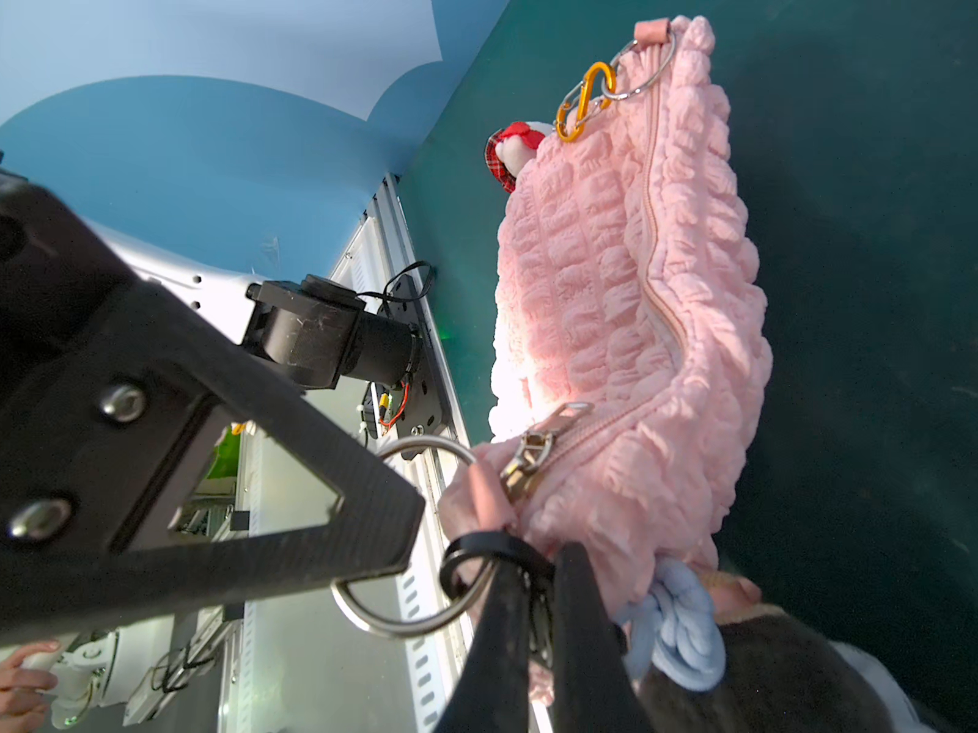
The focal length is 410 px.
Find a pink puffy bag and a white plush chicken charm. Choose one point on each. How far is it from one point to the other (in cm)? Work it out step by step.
Pink puffy bag: pixel (619, 484), depth ≈ 9.8 cm
White plush chicken charm: pixel (513, 143), depth ≈ 30.0 cm
Gap across the image ≈ 17.2 cm
Depth gap = 30.0 - 9.8 = 20.2 cm
Distance = sqrt(gap across the image^2 + depth gap^2) = sqrt(17.2^2 + 20.2^2) = 26.5 cm
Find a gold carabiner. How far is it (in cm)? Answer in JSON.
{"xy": [582, 105], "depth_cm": 24.0}
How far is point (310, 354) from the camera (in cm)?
35.0
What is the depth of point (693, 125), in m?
0.18
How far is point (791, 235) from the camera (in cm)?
21.1
